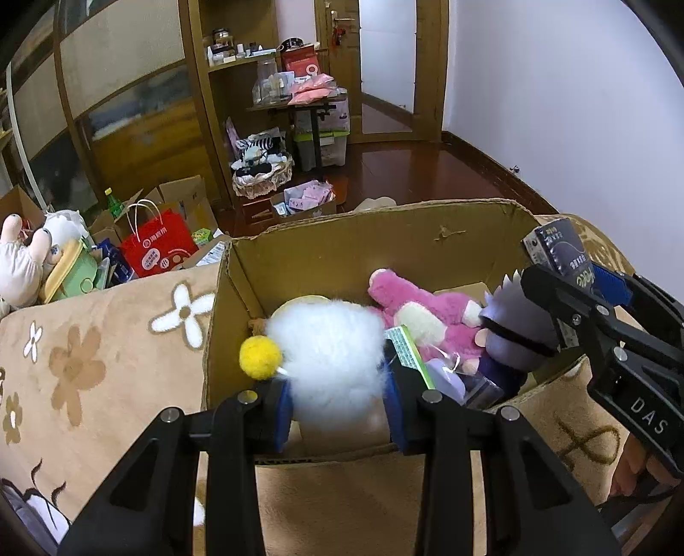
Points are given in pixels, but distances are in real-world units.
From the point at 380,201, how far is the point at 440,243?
2.938 feet

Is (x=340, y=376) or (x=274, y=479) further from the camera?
(x=274, y=479)

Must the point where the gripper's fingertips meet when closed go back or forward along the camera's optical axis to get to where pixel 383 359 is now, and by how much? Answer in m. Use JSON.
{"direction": "back", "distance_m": 0.030}

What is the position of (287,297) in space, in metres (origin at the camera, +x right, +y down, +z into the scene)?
(-0.044, 0.015, 0.224)

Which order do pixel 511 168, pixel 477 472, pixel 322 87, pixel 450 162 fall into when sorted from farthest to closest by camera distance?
pixel 450 162 → pixel 511 168 → pixel 322 87 → pixel 477 472

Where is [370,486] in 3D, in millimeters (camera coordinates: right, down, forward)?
(23, 153, 151)

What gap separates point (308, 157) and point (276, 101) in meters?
0.469

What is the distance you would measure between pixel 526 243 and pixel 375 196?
3.907 ft

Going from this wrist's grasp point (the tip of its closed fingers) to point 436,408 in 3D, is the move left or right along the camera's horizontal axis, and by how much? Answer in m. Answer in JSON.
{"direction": "right", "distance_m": 0.031}

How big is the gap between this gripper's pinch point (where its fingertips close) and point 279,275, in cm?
9.6

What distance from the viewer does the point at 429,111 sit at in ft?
5.197

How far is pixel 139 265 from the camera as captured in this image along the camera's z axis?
649 mm

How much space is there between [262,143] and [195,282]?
3.246 feet

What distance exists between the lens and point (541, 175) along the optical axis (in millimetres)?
1028

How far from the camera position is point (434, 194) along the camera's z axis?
1.270 metres

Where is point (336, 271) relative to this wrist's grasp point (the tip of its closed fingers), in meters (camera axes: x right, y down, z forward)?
(-0.001, -0.041, 0.081)

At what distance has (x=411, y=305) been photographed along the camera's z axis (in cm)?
19.6

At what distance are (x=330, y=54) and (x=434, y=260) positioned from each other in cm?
165.4

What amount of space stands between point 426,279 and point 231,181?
3.655 feet

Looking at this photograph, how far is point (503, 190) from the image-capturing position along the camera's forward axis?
1.301 m

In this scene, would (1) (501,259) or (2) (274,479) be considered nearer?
(2) (274,479)

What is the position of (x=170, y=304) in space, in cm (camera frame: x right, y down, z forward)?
(-20.3, 3.0, 27.1)

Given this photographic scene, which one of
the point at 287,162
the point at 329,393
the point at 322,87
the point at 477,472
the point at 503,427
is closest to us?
the point at 503,427

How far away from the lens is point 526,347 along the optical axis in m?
0.136

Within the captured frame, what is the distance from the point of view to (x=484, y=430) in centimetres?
6.4

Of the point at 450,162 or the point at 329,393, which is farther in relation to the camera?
the point at 450,162

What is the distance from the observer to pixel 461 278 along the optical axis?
0.813ft
